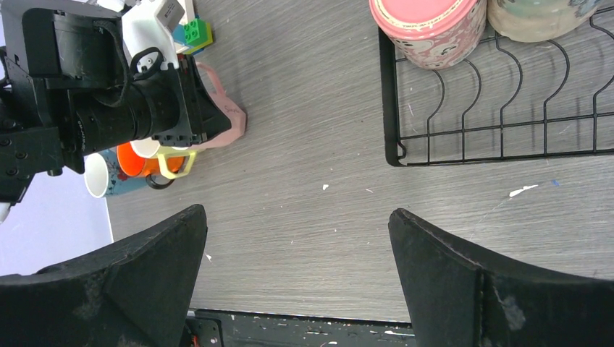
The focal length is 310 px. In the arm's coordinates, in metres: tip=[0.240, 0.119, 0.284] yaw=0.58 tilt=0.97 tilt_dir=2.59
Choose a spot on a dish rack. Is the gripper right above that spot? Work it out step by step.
Dish rack: pixel (540, 117)
Where the gripper would land: (416, 185)
Error right in the image ≈ 0.122 m
Error up in the image ≈ 0.073 m
Image right, in the arm's axes = (cos(yaw), sin(yaw)) = (cos(0.58), sin(0.58)) = (0.836, 0.548)
Image up, in the arm's axes = (-sin(yaw), cos(yaw)) = (-0.548, 0.836)
Move = error right × image right + error up × image up = 0.122 × (0.836, 0.548) + 0.073 × (-0.548, 0.836) = (0.062, 0.128) m
Goal = tip + move = (0.240, 0.119) + (0.062, 0.128) = (0.302, 0.247) m
Length of the move = √(0.062² + 0.128²) = 0.142 m
Lined up (within 0.02 m)? 0.142 ≥ 0.02, so no
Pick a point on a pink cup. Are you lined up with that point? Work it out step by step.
Pink cup: pixel (434, 28)
Where the gripper would land: (416, 185)
Error right in the image ≈ 0.041 m
Error up in the image ≈ 0.128 m
Image right, in the arm's axes = (cos(yaw), sin(yaw)) = (cos(0.58), sin(0.58)) = (0.836, 0.548)
Image up, in the arm's axes = (-sin(yaw), cos(yaw)) = (-0.548, 0.836)
Move = error right × image right + error up × image up = 0.041 × (0.836, 0.548) + 0.128 × (-0.548, 0.836) = (-0.036, 0.129) m
Goal = tip + move = (0.240, 0.119) + (-0.036, 0.129) = (0.204, 0.248) m
Length of the move = √((-0.036)² + 0.129²) = 0.134 m
Lined up (within 0.02 m)? 0.134 ≥ 0.02, so no
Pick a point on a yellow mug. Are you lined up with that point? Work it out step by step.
Yellow mug: pixel (148, 148)
Where the gripper would land: (416, 185)
Error right in the image ≈ -0.366 m
Error up in the image ≈ 0.052 m
Image right, in the arm's axes = (cos(yaw), sin(yaw)) = (cos(0.58), sin(0.58)) = (0.836, 0.548)
Image up, in the arm's axes = (-sin(yaw), cos(yaw)) = (-0.548, 0.836)
Move = error right × image right + error up × image up = -0.366 × (0.836, 0.548) + 0.052 × (-0.548, 0.836) = (-0.334, -0.157) m
Goal = tip + move = (0.240, 0.119) + (-0.334, -0.157) = (-0.094, -0.038) m
Length of the move = √((-0.334)² + (-0.157)²) = 0.369 m
Lined up (within 0.02 m)? 0.369 ≥ 0.02, so no
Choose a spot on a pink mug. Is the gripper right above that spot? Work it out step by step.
Pink mug: pixel (226, 106)
Where the gripper would land: (416, 185)
Error right in the image ≈ -0.251 m
Error up in the image ≈ 0.111 m
Image right, in the arm's axes = (cos(yaw), sin(yaw)) = (cos(0.58), sin(0.58)) = (0.836, 0.548)
Image up, in the arm's axes = (-sin(yaw), cos(yaw)) = (-0.548, 0.836)
Move = error right × image right + error up × image up = -0.251 × (0.836, 0.548) + 0.111 × (-0.548, 0.836) = (-0.271, -0.045) m
Goal = tip + move = (0.240, 0.119) + (-0.271, -0.045) = (-0.031, 0.074) m
Length of the move = √((-0.271)² + (-0.045)²) = 0.275 m
Lined up (within 0.02 m)? 0.275 ≥ 0.02, so no
